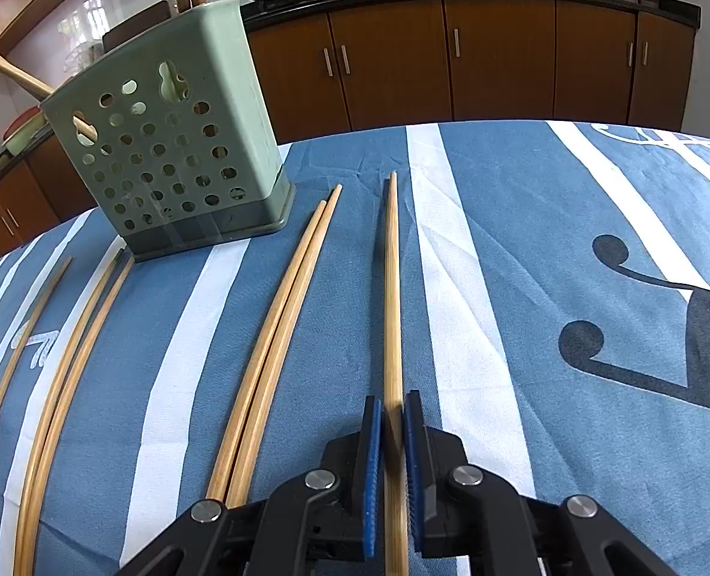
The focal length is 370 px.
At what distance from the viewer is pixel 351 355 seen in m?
0.152

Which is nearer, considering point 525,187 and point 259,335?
point 259,335

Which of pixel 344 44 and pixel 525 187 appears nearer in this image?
pixel 525 187

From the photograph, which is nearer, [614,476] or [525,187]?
[614,476]

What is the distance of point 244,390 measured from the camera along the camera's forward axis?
14.4 cm

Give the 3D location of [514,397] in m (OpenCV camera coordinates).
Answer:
(0.058, 0.040, 0.123)

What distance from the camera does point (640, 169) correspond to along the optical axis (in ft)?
0.717

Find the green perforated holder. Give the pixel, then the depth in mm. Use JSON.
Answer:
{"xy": [172, 146], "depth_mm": 184}

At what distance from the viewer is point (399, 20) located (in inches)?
39.45

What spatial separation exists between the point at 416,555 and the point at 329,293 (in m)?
0.124

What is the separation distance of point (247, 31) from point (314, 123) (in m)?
0.449

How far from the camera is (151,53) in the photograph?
13.9 centimetres

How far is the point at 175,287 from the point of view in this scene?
21.4cm

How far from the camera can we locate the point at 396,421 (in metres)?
0.122

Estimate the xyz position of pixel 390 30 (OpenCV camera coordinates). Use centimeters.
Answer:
(9.3, -87.9, 103.1)

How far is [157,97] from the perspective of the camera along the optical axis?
6.28 inches

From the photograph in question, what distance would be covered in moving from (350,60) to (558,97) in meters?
0.806

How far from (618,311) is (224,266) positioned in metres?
0.215
